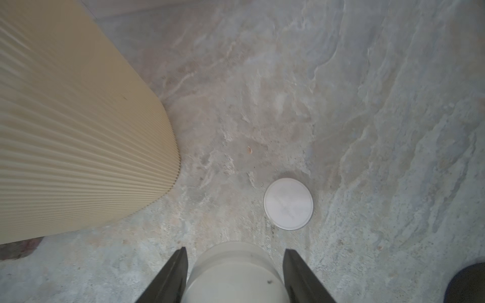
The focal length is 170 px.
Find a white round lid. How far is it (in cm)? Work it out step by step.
Position in the image: (288, 200)
Edge pixels: (271, 221), (305, 186)
Size in the image = √((305 - 271)² + (221 - 186)²) = 49 px
Real size ≈ 6.4 cm
Distance = focal length · real size / size in the image = 170 · 6.4 / 49 = 22.2 cm
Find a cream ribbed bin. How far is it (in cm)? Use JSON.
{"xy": [90, 160], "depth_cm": 14.4}
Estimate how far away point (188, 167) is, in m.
0.286
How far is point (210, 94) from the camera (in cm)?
31.4
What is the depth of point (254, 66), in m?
0.310
